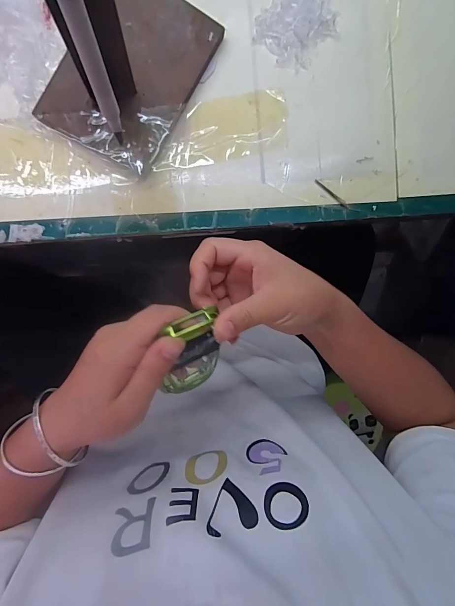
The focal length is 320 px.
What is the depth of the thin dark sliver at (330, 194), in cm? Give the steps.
Edges: (314, 180), (348, 208)
Real size ~ 4.2 cm
Size in pixels = sqrt((348 - 314)**2 + (208 - 180)**2) = 44 px
Distance = focal length * real size / size in pixels = 320 * 4.2 / 44 = 30.5 cm
